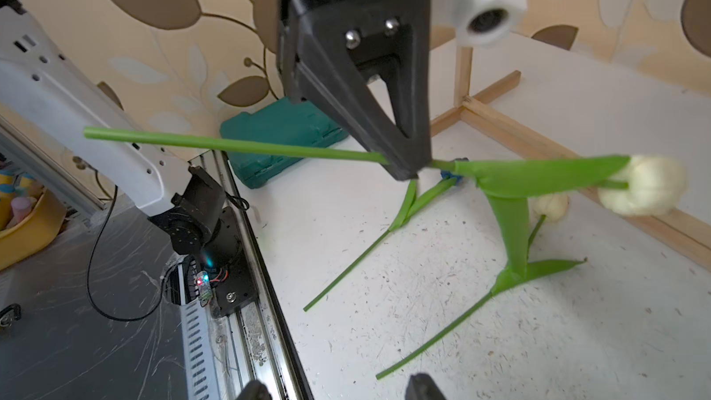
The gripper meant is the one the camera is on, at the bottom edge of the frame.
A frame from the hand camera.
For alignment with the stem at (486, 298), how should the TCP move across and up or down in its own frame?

180 mm to the right, 140 mm down

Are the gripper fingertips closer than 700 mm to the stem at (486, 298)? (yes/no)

Yes

